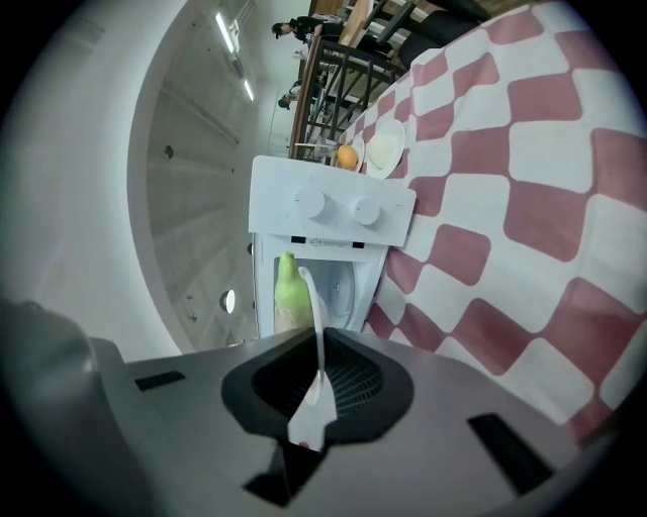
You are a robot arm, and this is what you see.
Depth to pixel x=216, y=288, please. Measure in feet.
11.8 ft
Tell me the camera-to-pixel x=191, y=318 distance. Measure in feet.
8.2 ft
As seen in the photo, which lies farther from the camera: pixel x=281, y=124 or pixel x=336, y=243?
pixel x=281, y=124
